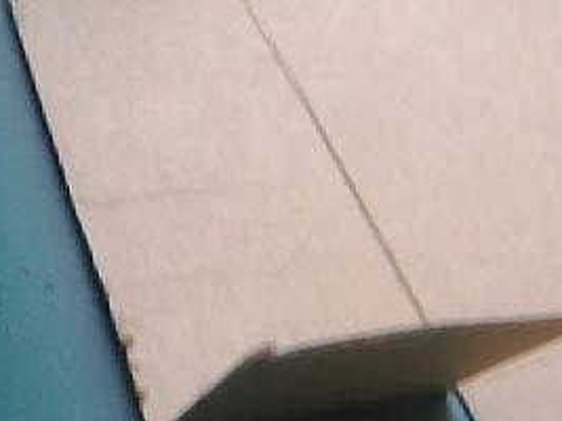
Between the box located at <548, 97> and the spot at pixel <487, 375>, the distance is 142 millimetres.
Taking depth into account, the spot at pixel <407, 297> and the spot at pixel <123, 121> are 131 millimetres apart.
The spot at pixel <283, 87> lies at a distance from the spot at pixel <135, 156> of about 68 millimetres.
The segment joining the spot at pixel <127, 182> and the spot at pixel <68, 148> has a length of 27 millimetres.
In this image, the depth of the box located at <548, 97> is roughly 417 millimetres.
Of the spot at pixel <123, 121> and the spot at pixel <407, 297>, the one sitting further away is the spot at pixel <123, 121>.
